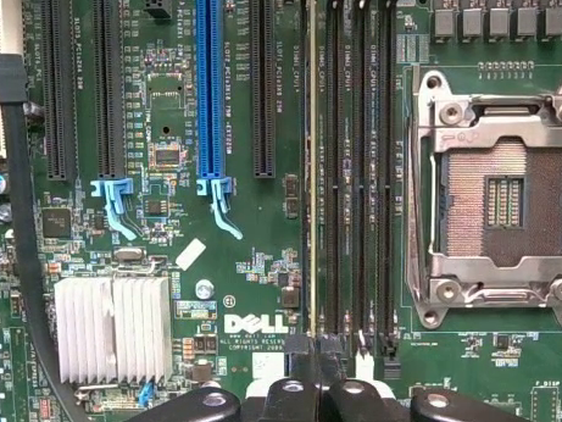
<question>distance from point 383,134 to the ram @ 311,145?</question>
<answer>1.2 inches</answer>
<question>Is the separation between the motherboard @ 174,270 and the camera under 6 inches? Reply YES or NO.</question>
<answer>NO</answer>
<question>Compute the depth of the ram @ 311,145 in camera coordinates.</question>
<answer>7.4 inches</answer>
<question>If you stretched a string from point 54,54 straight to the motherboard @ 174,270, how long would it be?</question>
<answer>3.9 inches</answer>
